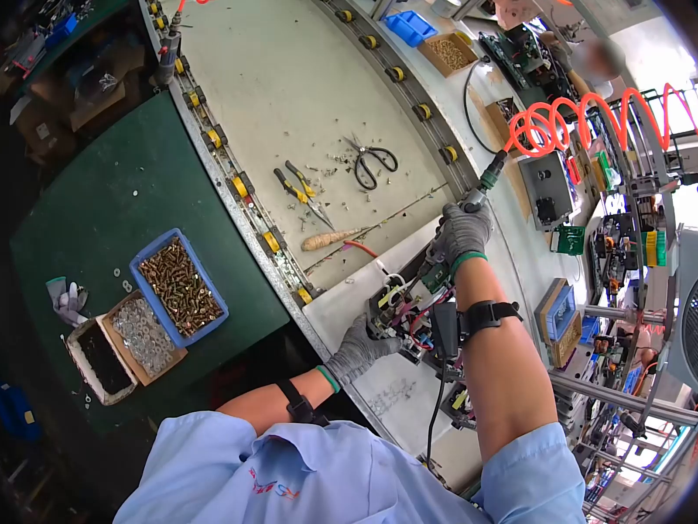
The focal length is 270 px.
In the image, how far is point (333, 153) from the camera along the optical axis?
64.1cm

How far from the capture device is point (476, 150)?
68.3 cm

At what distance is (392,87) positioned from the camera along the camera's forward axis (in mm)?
675

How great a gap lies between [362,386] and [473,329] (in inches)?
15.41

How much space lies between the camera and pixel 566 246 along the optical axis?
753 mm

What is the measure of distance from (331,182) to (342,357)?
1.360 feet

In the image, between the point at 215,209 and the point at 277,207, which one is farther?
the point at 277,207

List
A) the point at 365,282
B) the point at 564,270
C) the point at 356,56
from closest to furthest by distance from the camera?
1. the point at 365,282
2. the point at 356,56
3. the point at 564,270

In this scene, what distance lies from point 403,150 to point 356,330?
51.1 cm

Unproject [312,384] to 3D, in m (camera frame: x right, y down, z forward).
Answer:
(-0.055, 0.191, 0.386)

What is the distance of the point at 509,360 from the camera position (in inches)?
9.41

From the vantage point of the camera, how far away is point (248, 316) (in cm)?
50.6

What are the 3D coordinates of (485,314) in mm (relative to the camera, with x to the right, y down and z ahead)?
(163, 61, 286)

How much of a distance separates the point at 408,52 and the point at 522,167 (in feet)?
1.758

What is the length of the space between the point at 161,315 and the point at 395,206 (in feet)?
2.000

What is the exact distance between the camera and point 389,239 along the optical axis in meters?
0.686

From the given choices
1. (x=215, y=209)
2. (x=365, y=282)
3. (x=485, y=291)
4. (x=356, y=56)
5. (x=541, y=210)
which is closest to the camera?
(x=485, y=291)

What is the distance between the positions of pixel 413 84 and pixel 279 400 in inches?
34.01

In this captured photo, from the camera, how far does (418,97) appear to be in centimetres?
67.4

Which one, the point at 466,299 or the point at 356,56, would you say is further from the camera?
the point at 356,56

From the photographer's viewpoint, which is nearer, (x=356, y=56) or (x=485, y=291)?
(x=485, y=291)

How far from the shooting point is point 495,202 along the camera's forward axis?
0.700m

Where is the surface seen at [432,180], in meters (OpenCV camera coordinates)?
(0.244, -0.235, 0.729)
